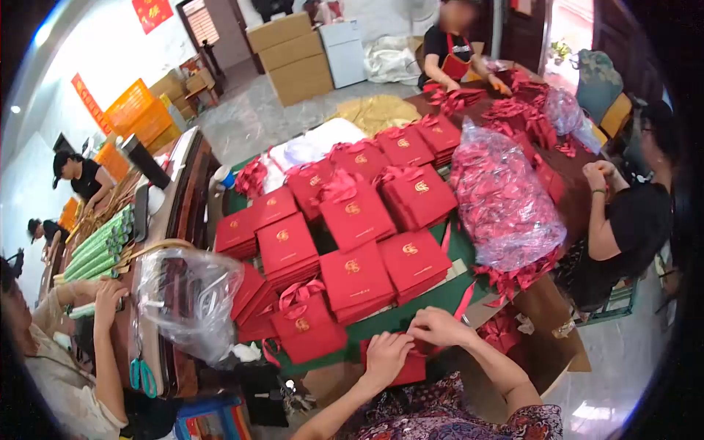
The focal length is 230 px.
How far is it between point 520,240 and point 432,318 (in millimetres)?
290

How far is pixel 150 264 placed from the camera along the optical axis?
388 millimetres

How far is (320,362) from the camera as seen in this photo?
0.464 metres

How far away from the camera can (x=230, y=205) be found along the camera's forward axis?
0.809 metres

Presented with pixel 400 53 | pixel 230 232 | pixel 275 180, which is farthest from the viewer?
pixel 400 53

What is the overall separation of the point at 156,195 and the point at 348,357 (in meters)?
0.695

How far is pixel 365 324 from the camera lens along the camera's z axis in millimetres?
511

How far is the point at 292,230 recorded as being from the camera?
1.974ft

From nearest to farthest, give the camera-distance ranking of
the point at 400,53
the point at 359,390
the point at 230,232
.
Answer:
the point at 359,390
the point at 230,232
the point at 400,53

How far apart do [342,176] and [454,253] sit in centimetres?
37.8

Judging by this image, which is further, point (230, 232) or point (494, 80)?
point (494, 80)

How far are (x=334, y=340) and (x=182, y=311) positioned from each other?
0.381 m

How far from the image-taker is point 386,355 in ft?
1.163

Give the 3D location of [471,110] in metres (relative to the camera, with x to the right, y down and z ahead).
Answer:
(0.508, -0.422, 0.707)

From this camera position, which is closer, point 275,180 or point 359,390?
point 359,390

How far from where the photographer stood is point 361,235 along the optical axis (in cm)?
53.5

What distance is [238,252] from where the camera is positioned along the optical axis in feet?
1.958

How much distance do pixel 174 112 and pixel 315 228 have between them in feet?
10.295

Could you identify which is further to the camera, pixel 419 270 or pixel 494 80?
pixel 494 80

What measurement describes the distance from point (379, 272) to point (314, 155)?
1.627 feet

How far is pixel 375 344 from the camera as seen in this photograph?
0.381 meters

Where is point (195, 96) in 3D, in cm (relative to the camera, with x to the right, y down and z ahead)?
(-209.8, -174.0, 237.8)

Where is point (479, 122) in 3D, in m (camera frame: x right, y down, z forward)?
(0.615, -0.430, 0.814)
